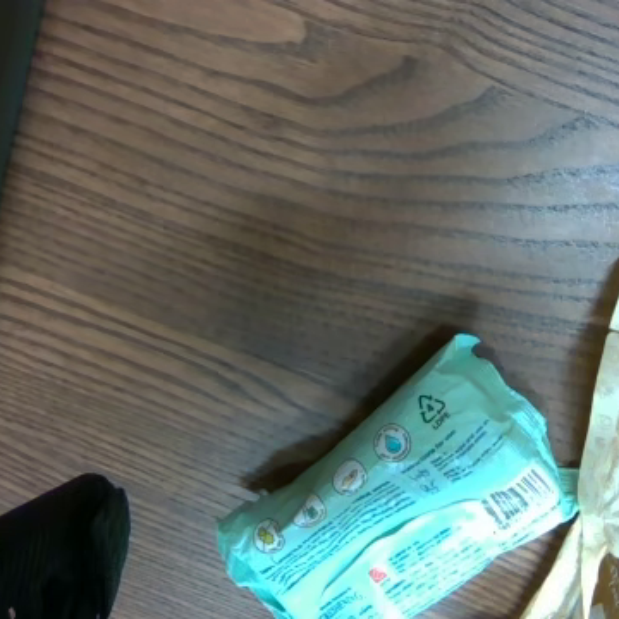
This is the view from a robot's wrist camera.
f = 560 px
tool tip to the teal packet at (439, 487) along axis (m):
0.075
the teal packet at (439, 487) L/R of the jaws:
right
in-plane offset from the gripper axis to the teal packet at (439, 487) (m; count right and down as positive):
0.019, 0.067
